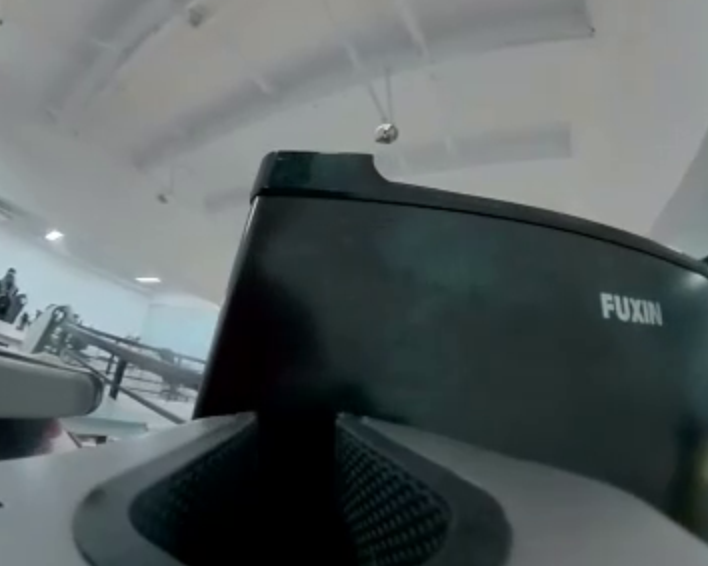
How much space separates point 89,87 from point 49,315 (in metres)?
2.680

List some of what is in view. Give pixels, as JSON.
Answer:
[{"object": "fridge door", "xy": [517, 363]}]

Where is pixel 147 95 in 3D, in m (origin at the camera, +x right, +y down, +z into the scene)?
(-2.320, -2.186, 2.586)

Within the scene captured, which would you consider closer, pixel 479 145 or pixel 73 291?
pixel 479 145

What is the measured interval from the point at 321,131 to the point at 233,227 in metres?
3.017

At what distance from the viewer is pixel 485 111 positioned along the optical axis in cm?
279.4

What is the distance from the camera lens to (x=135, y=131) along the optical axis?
10.281ft

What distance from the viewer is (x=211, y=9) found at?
1.646m

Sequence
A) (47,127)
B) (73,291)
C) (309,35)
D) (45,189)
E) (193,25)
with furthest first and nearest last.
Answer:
(73,291)
(45,189)
(47,127)
(309,35)
(193,25)

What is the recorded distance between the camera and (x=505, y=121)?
288.3 centimetres

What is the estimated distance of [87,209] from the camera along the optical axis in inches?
160.26

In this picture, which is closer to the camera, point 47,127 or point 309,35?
point 309,35

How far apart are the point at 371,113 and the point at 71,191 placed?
5053 mm

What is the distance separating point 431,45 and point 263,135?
7.213 ft

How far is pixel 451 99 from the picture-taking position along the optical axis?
2.717 meters

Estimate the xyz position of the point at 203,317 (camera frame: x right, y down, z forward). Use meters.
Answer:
(-3.692, 0.889, 6.845)

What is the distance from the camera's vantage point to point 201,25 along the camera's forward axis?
5.708 feet

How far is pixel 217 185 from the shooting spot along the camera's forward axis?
446.3 cm
